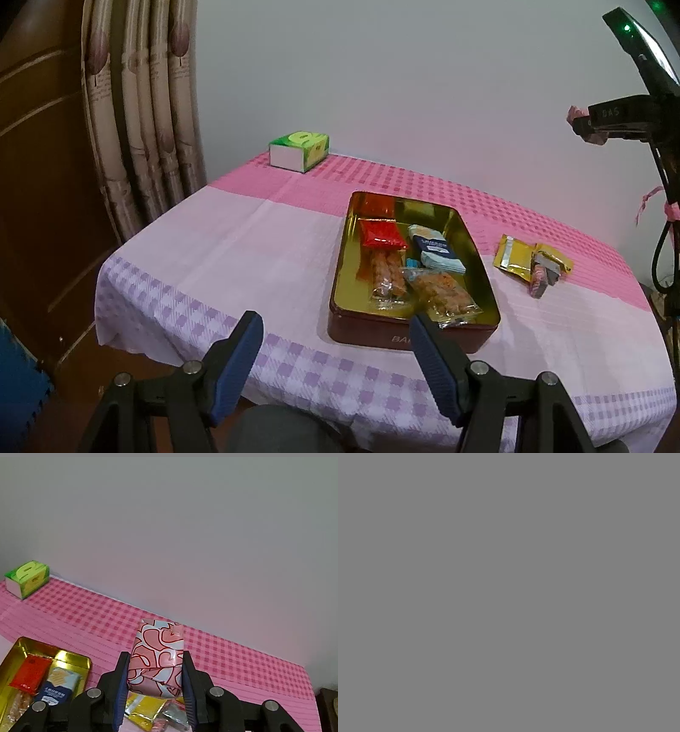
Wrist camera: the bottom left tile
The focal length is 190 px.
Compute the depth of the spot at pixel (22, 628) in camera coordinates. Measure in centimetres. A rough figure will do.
about 36 cm
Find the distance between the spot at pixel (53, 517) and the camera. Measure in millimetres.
about 478 mm
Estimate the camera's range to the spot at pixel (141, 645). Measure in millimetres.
about 108 mm
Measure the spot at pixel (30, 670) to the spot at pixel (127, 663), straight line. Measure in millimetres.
about 314 mm
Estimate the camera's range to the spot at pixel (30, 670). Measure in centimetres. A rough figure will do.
about 27 cm
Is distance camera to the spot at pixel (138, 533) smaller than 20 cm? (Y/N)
N
